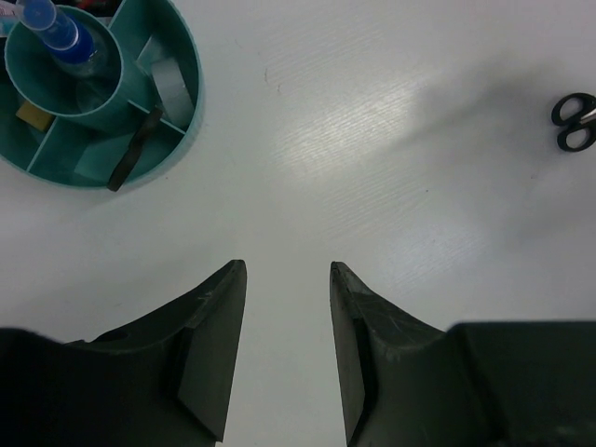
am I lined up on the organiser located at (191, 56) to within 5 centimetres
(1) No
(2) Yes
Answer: 1
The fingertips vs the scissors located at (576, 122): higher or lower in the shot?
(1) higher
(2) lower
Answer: 2
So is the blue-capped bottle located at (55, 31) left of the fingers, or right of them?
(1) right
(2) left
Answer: 2
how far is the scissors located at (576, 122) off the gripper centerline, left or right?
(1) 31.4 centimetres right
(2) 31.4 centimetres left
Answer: 1
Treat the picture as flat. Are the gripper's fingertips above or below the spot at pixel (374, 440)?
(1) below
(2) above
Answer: 2
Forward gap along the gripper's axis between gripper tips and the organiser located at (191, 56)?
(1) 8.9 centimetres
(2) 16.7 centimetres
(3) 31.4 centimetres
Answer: 2
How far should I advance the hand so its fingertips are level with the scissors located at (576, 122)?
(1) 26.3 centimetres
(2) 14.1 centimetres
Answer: 1
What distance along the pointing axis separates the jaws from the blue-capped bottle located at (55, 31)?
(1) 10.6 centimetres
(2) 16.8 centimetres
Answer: 1
